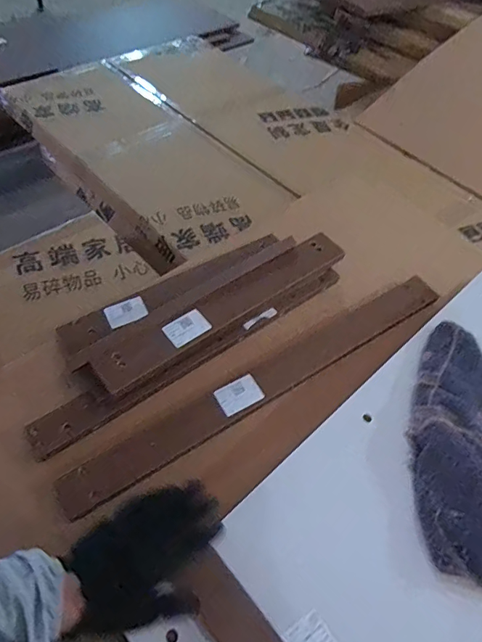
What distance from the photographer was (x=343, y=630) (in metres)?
0.45

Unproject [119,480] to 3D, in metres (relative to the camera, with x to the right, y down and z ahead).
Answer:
(-0.150, 0.196, 0.538)

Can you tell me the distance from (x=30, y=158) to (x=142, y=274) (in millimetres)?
1398

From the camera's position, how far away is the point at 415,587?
0.47m

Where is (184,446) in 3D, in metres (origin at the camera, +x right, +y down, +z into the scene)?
(-0.075, 0.163, 0.572)

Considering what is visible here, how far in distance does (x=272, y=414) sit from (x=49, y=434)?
295 millimetres

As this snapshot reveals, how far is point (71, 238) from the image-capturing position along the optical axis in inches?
30.51

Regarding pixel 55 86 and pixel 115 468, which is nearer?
pixel 115 468

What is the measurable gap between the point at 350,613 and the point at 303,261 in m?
0.46

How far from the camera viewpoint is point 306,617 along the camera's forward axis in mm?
449

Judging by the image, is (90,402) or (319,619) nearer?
(319,619)

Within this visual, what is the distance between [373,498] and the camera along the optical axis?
0.52 m

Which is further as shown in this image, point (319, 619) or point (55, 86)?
point (55, 86)

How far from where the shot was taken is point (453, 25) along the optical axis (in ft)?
4.21

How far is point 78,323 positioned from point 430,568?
53.7cm

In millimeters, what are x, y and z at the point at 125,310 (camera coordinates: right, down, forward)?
(-178, -17, 669)

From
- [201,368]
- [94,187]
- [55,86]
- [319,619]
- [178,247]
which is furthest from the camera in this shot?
[55,86]

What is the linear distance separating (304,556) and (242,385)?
0.22m

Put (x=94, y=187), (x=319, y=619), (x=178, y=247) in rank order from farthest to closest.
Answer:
(x=94, y=187) → (x=178, y=247) → (x=319, y=619)

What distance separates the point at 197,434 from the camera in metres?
0.58

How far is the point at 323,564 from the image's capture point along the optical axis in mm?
477

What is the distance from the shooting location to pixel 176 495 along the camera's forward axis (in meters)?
0.45

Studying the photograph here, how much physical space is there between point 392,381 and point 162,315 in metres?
0.33
